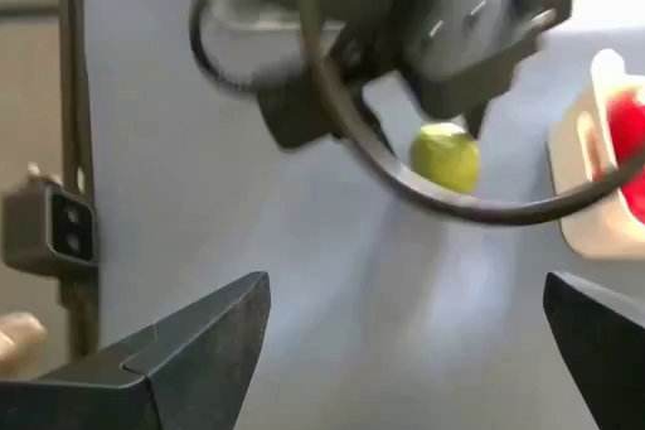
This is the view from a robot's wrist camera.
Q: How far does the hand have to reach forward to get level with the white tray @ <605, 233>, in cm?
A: 16.3 cm
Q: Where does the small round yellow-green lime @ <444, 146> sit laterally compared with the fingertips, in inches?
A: right: 1.4 in
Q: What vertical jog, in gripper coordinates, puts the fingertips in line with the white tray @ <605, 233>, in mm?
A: down: 46 mm
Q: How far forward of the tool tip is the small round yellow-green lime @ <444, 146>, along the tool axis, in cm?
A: 19.8 cm
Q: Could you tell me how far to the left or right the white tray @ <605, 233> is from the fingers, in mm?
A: right: 143 mm
